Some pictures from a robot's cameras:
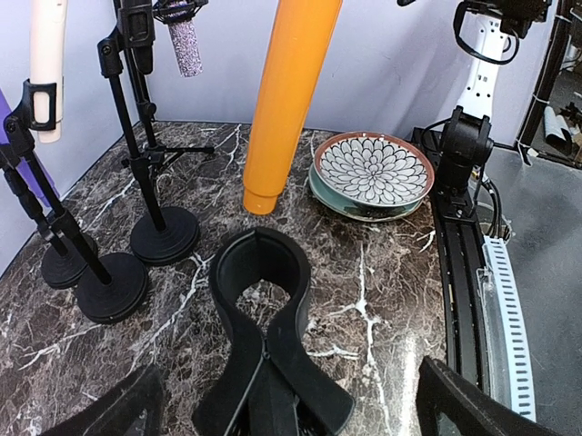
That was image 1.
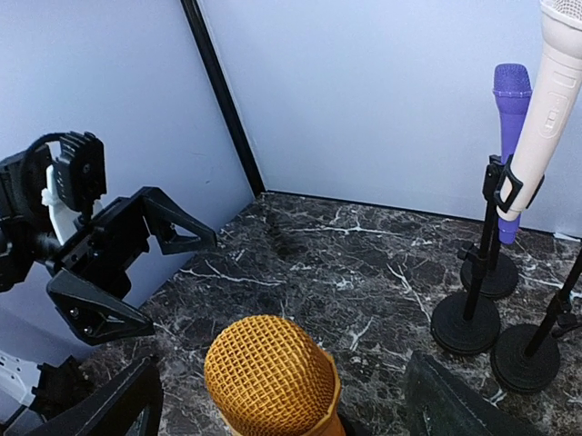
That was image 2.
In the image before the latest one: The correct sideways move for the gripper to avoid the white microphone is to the right.
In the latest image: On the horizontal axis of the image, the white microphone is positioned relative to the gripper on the right.
